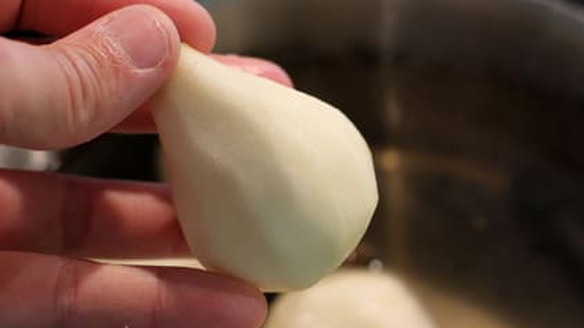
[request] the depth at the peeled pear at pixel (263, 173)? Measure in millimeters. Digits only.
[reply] 300
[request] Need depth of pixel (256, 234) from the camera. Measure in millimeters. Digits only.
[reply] 306
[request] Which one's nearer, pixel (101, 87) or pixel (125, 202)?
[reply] pixel (101, 87)
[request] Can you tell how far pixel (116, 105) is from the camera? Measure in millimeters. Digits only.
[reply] 292
